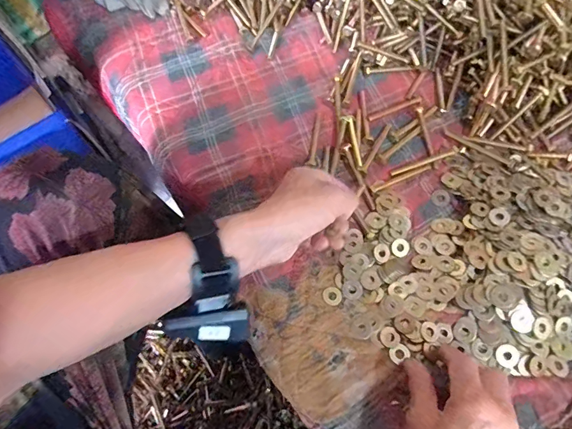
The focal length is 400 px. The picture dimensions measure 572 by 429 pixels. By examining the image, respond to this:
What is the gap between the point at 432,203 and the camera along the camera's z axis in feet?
1.474

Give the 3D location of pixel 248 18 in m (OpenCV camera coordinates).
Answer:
(-0.053, -0.277, 0.558)

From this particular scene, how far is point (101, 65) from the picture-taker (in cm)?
54.2

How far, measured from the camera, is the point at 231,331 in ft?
1.094

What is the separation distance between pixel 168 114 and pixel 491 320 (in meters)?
0.427

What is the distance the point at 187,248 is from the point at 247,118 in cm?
25.2

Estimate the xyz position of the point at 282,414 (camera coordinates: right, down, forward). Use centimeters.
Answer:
(-0.6, 31.6, 62.8)

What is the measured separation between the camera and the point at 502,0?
0.472 m

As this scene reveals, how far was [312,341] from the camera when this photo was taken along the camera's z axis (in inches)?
14.89

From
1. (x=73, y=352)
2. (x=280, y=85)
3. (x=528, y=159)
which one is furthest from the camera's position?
(x=280, y=85)

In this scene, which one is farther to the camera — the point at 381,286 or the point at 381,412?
the point at 381,286

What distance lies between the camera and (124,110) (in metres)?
0.529

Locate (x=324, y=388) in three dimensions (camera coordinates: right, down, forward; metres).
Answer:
(0.036, 0.159, 0.361)

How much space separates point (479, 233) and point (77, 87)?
1.040m

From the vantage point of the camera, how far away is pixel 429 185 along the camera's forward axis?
1.514 feet

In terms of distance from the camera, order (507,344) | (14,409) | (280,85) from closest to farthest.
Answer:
1. (14,409)
2. (507,344)
3. (280,85)

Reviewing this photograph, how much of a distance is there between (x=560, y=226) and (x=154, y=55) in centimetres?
53.4

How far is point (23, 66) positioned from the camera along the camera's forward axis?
457 mm

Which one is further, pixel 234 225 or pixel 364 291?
pixel 364 291

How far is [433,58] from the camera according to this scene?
0.544 meters

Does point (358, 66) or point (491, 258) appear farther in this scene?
point (358, 66)

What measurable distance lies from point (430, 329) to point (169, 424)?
0.516m

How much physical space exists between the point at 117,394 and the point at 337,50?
0.490 meters
